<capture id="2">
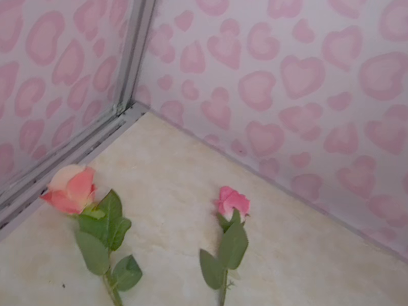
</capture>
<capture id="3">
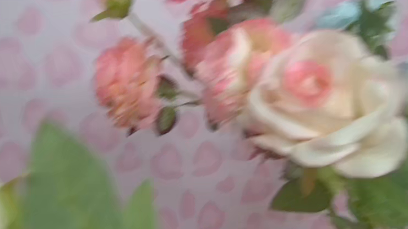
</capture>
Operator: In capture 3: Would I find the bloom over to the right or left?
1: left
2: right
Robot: 2: right
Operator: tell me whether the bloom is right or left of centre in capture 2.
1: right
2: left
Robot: 2: left
